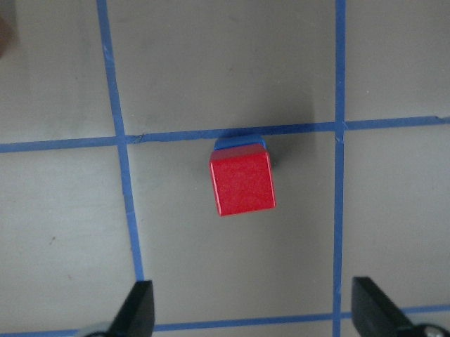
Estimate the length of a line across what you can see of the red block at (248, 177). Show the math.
Physical span ≈ 4.9 cm
Opposite edges: (213, 184), (271, 174)
Apparent span = √((271 - 213)² + (184 - 174)²) = 59 px
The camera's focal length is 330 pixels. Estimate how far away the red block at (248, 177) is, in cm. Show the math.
Distance from the camera = focal length · physical span / apparent span = 330 · 4.9 / 59 = 27.4 cm
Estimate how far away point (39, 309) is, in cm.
39.8
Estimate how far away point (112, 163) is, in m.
0.358
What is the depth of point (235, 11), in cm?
32.5
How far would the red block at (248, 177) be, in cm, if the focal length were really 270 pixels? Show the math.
Distance from the camera = focal length · physical span / apparent span = 270 · 4.9 / 59 = 22.4 cm
